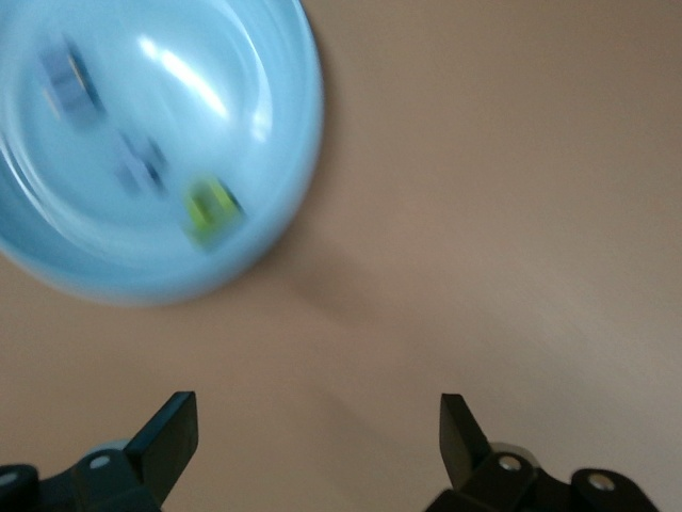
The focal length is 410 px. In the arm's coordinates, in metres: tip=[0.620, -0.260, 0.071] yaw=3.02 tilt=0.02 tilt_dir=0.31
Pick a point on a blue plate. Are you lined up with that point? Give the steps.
Blue plate: pixel (162, 120)
Where the gripper would land: (329, 355)
Error right in the picture ≈ -0.086 m
Error up in the picture ≈ 0.133 m
Picture right, in the arm's axes = (cos(yaw), sin(yaw)) = (cos(3.02), sin(3.02)) = (-0.993, 0.121)
Picture up, in the arm's axes = (-sin(yaw), cos(yaw)) = (-0.121, -0.993)
Move = error right · picture right + error up · picture up = -0.086 · (-0.993, 0.121) + 0.133 · (-0.121, -0.993) = (0.069, -0.142) m
New position = tip + move = (0.620, -0.260) + (0.069, -0.142) = (0.689, -0.402) m
Distance to move = √(0.069² + (-0.142)²) = 0.158 m
Lined up (within 0.02 m)? 0.158 ≥ 0.02, so no
